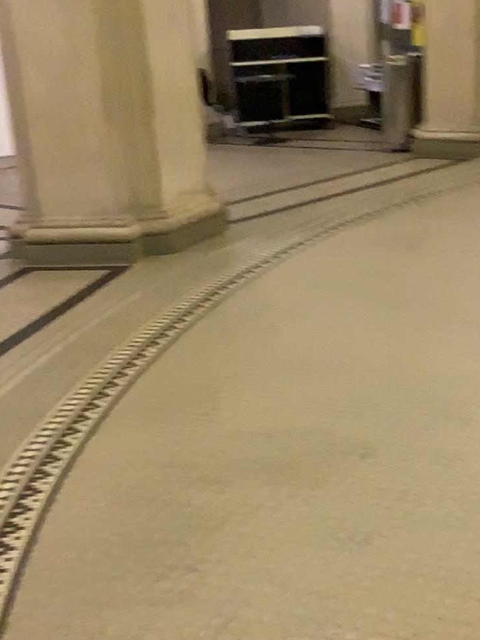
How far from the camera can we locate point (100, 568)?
2.80m

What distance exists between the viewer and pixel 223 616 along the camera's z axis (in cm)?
251

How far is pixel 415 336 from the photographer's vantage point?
4.50m

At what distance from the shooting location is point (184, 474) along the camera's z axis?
3.33 m

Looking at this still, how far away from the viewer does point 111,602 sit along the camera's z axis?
2.62 metres

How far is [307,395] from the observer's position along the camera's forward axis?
392cm

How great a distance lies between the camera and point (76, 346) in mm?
4734

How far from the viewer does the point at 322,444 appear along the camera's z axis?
346 cm

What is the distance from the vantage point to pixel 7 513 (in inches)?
125
